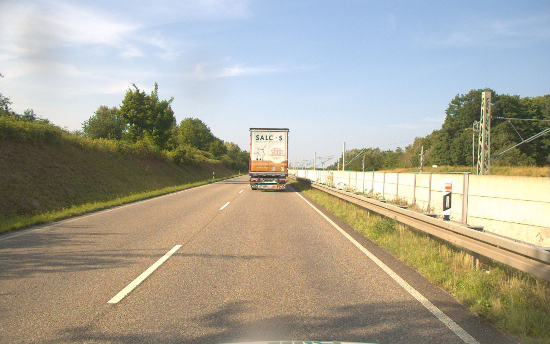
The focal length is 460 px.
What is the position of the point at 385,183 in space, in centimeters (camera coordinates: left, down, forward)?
(-1072, 135, 4683)

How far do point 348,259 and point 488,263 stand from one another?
2.20m

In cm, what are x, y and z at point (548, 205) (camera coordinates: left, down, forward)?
(-1124, 142, 1933)

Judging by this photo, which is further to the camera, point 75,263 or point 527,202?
point 527,202

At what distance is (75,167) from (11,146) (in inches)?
148

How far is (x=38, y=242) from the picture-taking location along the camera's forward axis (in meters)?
9.15

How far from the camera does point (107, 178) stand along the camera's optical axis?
27.1m

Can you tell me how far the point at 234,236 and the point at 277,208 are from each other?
294 inches

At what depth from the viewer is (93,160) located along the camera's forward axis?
29.1m

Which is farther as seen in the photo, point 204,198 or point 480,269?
point 204,198

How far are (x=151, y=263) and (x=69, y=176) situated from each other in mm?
17392

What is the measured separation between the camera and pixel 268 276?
6.59 m

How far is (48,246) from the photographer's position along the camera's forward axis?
28.7ft

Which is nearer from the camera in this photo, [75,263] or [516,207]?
[75,263]

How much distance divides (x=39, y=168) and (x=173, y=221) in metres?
10.5

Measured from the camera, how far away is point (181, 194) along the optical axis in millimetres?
25607

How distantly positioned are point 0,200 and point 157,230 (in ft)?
25.1

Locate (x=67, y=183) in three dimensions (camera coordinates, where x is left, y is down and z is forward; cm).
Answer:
(988, 63, 2152)

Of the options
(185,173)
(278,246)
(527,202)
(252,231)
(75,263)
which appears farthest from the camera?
(185,173)

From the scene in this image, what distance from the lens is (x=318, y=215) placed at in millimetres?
15217

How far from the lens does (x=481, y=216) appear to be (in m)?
22.5

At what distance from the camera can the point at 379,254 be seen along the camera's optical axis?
832 cm

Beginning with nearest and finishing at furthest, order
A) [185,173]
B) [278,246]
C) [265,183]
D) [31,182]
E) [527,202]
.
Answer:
[278,246]
[31,182]
[527,202]
[265,183]
[185,173]
